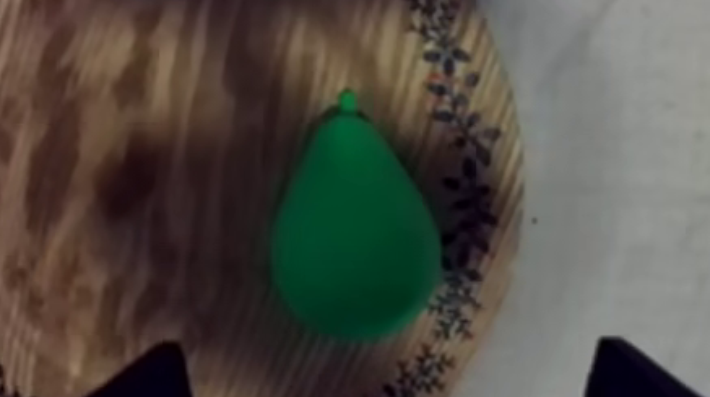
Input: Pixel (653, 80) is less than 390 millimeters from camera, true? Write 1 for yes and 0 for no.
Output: 1
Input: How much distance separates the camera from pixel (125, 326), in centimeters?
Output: 26.7
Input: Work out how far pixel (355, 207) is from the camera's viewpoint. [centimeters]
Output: 20.6
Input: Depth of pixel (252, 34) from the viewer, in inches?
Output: 9.7
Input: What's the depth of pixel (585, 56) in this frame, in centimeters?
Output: 24.9
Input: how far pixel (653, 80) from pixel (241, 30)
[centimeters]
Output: 17.6
